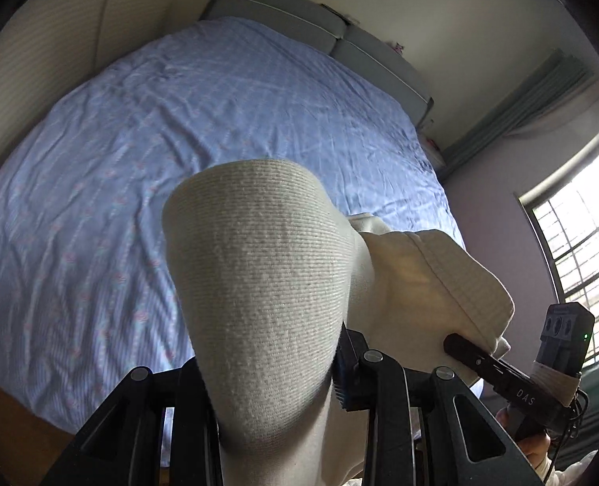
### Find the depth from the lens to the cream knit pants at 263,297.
6.1 cm.

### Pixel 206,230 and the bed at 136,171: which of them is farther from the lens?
The bed at 136,171.

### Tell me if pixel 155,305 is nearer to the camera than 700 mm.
Yep.

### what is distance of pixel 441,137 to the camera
206.7 cm.

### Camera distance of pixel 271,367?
6.0 cm.

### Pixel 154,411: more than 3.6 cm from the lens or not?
Yep.

